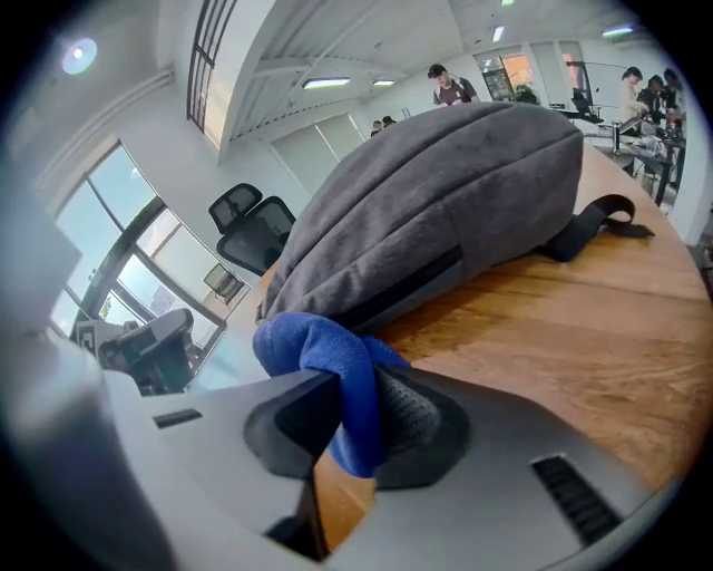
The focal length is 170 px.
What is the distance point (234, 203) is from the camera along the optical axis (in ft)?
2.71

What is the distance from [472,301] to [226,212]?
1173 mm

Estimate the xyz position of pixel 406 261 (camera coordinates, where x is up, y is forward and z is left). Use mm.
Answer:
(12, 104, -30)

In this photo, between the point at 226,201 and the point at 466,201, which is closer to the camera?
the point at 466,201

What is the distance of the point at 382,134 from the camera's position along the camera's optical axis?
145mm

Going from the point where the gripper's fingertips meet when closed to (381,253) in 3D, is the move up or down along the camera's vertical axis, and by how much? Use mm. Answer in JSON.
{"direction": "up", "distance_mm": 70}

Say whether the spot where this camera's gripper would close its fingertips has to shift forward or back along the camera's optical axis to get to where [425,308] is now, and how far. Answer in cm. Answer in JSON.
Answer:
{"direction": "forward", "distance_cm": 5.8}

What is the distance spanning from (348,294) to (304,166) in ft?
15.42

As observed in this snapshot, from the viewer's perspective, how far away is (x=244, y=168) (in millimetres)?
2667

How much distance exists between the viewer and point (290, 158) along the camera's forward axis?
3.34 metres

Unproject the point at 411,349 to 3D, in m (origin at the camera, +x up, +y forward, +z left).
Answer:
(-0.064, 0.145, -0.049)

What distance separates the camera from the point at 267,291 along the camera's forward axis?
18.2 cm

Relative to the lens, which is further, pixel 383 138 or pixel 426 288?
pixel 383 138

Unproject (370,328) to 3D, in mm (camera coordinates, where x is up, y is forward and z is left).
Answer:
(-41, 139, -10)

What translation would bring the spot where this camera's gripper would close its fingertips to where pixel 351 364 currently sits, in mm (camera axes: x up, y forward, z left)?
(5, -17, -3)

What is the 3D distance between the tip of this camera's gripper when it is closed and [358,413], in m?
0.04

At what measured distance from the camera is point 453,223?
9.2 centimetres

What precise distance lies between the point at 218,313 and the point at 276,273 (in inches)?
154.42

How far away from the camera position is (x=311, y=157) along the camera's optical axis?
3.70 metres

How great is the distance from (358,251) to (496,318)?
0.427 feet

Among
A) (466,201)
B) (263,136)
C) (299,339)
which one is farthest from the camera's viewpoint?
(263,136)

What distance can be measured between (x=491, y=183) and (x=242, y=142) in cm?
445.3

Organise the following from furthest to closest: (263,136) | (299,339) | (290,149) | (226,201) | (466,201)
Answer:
1. (290,149)
2. (263,136)
3. (226,201)
4. (299,339)
5. (466,201)

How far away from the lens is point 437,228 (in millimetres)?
95

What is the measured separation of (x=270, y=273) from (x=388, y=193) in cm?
59.0

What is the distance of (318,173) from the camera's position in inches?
153.22

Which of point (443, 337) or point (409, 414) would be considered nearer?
point (409, 414)
